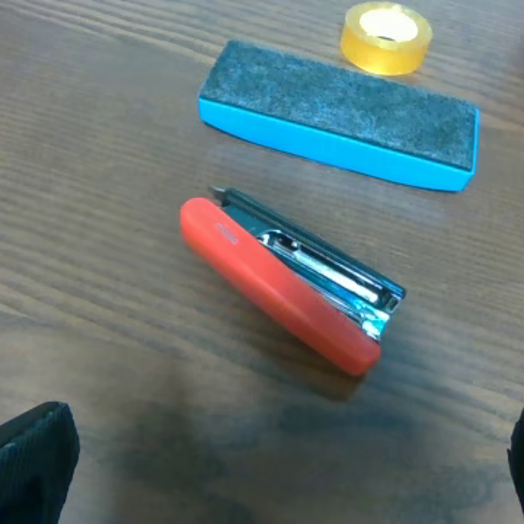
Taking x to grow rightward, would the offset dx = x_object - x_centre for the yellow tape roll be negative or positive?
positive
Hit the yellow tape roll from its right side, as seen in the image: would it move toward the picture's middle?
yes
